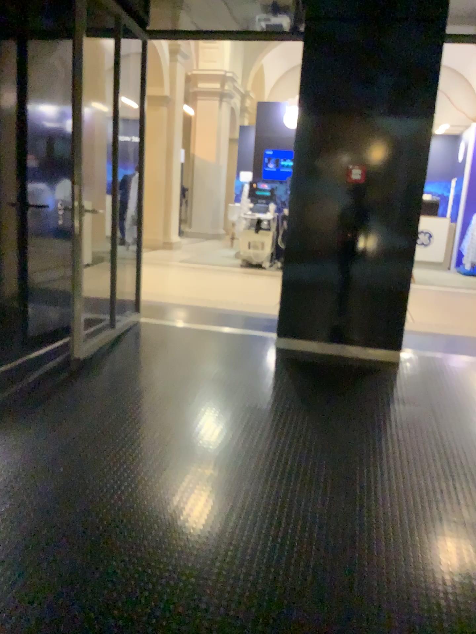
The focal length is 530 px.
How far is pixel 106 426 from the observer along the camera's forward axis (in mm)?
3006

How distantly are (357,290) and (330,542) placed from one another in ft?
8.26

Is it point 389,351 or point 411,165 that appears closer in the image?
point 411,165

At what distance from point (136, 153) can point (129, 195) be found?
0.41 metres

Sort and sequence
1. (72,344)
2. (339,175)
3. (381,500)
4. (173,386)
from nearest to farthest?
(381,500) → (173,386) → (72,344) → (339,175)

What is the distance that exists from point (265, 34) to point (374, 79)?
107 centimetres

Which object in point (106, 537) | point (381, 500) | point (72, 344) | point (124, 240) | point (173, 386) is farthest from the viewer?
point (124, 240)

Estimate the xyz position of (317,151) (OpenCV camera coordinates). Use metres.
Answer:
(0.63, -1.25, 4.18)

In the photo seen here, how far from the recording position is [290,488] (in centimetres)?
252

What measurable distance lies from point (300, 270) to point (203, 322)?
1150 millimetres

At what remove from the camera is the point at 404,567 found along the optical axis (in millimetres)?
2051

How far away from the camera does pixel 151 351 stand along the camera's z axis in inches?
165

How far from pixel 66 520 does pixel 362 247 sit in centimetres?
298

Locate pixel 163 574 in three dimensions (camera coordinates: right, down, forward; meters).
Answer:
(-0.27, 0.97, 1.95)

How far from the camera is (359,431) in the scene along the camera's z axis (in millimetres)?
3105

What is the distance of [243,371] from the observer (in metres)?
3.90

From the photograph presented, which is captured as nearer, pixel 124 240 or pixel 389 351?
pixel 389 351

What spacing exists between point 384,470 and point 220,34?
372 centimetres

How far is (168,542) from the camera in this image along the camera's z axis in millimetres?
2115

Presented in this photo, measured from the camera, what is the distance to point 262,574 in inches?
78.1

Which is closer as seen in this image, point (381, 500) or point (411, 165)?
point (381, 500)

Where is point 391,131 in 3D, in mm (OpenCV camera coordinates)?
(1174, -1358, 4047)

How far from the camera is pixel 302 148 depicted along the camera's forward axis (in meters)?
4.23
